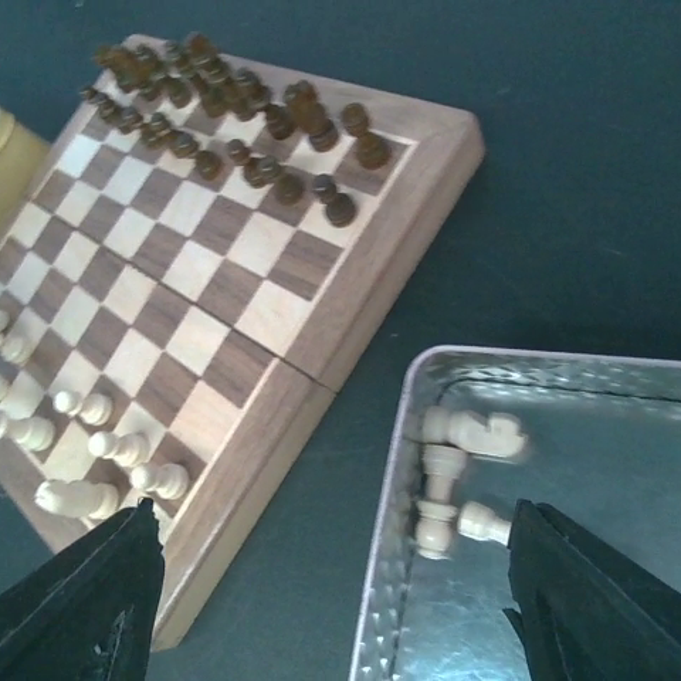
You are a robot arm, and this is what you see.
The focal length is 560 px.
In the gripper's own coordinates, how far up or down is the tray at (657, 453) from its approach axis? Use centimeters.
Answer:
down 5.1
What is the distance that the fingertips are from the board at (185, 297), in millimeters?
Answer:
218
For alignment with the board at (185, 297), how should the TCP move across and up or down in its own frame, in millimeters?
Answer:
left 77 and down 35
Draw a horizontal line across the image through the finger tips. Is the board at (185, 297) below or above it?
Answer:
above
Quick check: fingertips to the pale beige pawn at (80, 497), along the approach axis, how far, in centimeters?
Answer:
12.0
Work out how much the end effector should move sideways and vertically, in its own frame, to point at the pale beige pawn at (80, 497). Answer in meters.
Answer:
left 0.113 and down 0.100
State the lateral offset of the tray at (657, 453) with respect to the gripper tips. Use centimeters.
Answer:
right 11.8
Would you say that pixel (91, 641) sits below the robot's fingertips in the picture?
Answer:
yes
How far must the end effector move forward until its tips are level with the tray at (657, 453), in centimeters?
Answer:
9.2
